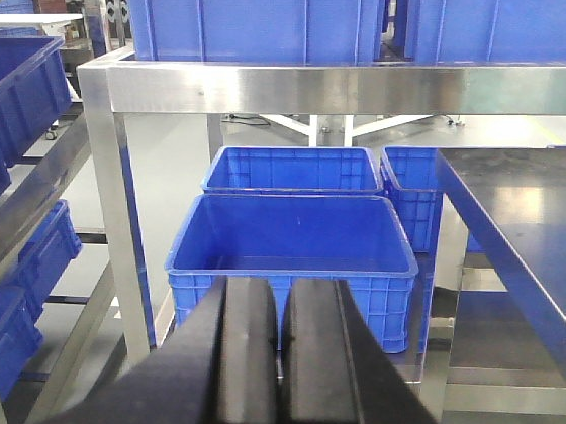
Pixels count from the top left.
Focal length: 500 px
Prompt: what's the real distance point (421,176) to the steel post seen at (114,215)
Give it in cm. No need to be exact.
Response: 94 cm

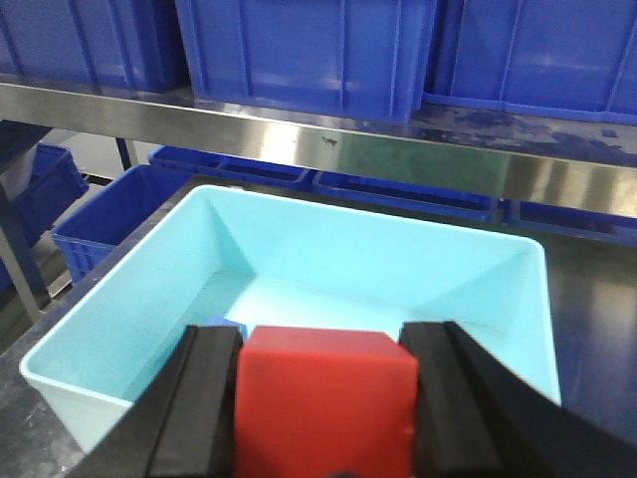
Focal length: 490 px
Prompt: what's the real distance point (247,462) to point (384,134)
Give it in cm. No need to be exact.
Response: 51 cm

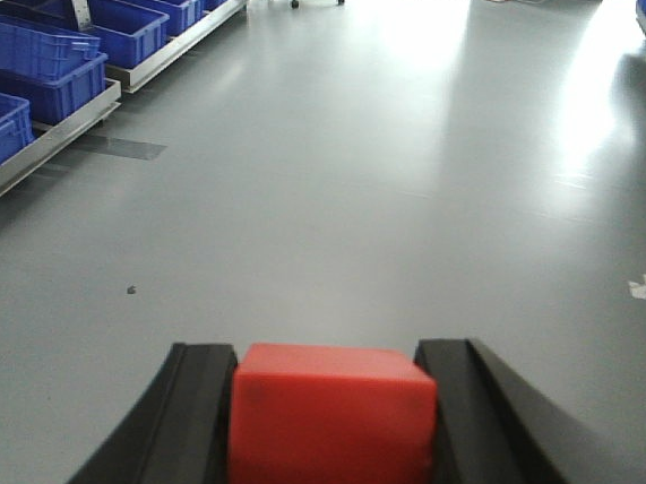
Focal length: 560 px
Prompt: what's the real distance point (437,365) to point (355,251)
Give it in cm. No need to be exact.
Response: 164 cm

